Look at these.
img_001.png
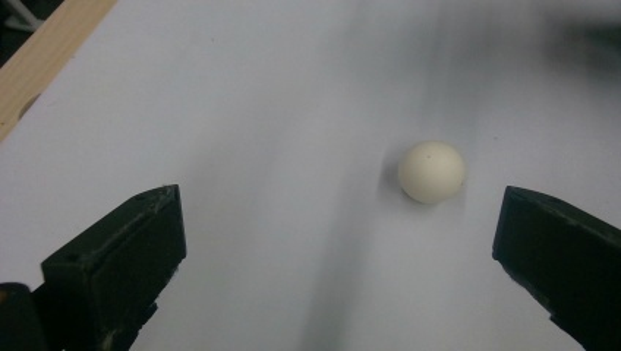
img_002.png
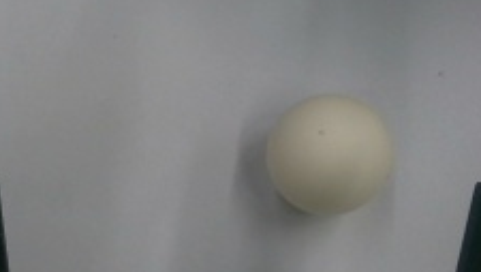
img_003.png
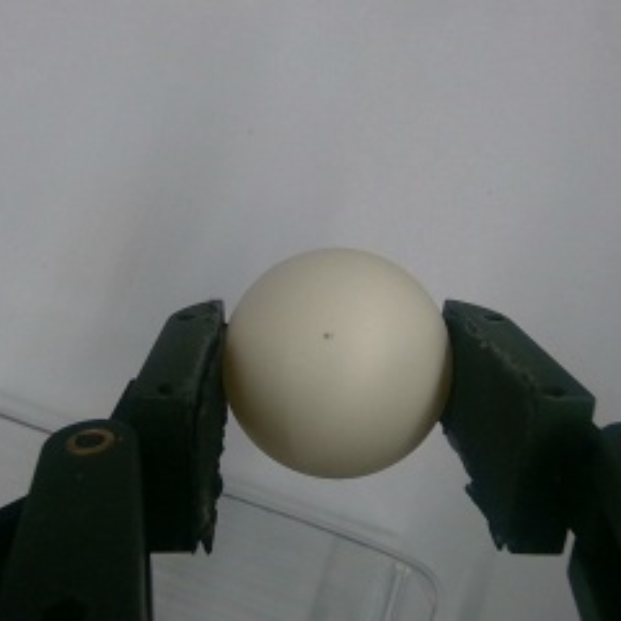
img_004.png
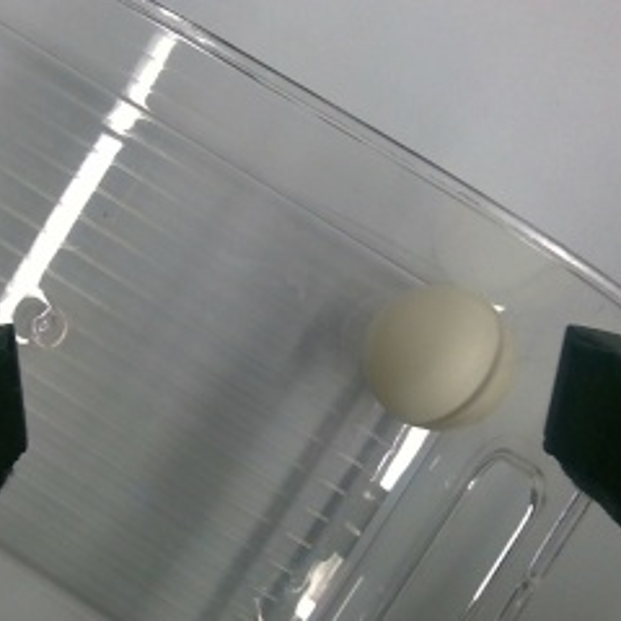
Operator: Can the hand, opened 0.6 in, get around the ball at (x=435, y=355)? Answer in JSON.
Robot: {"value": false}
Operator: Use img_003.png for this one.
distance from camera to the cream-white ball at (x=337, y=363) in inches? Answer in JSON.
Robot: {"value_in": 2.9}
